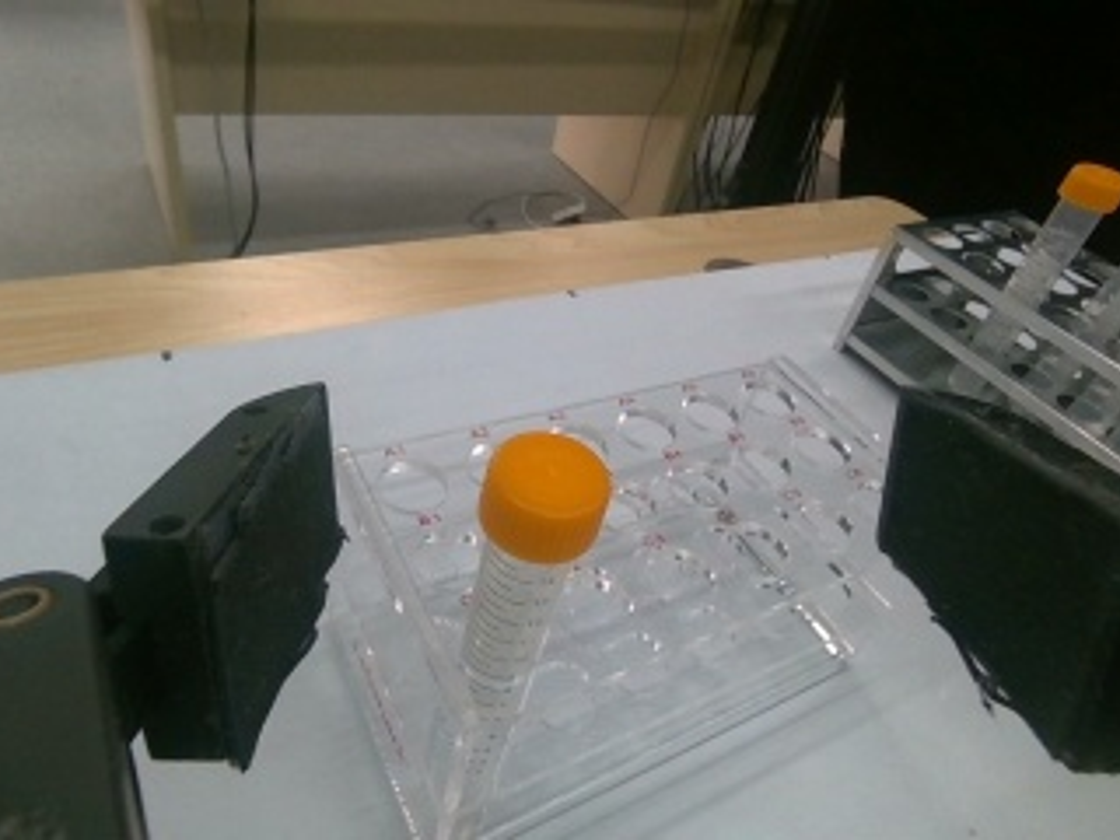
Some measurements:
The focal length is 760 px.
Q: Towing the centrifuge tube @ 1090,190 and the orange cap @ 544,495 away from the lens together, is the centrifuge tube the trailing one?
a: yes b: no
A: b
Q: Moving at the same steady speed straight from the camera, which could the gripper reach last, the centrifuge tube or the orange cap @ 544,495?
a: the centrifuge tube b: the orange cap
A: a
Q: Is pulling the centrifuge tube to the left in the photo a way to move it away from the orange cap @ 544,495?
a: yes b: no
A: b
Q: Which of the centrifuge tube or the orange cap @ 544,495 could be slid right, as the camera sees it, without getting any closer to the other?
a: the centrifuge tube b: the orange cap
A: a
